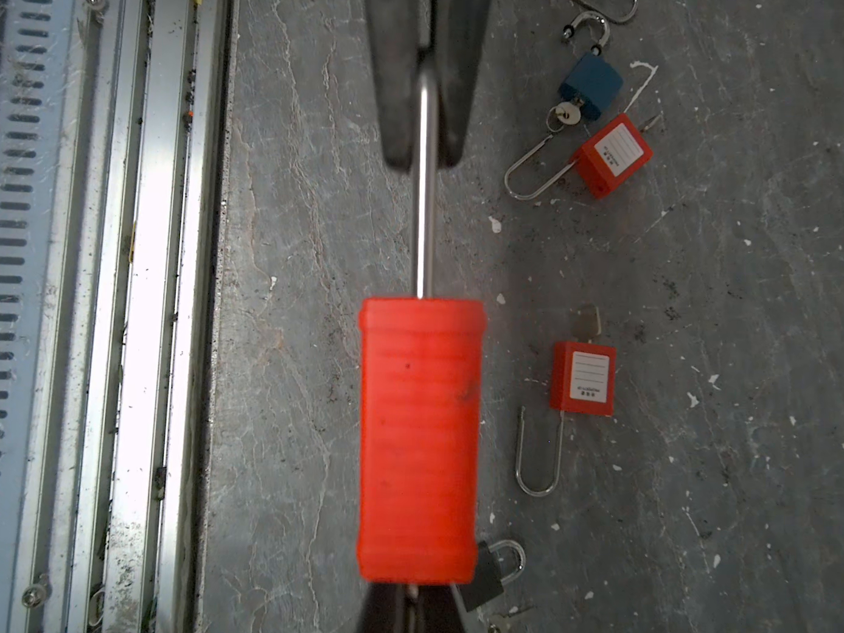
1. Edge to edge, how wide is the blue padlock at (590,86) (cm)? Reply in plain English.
The span of the blue padlock at (590,86) from edge to edge is 3.9 centimetres.
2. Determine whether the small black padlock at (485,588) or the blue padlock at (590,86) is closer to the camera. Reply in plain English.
Between the small black padlock at (485,588) and the blue padlock at (590,86), the one closer to the camera is the small black padlock.
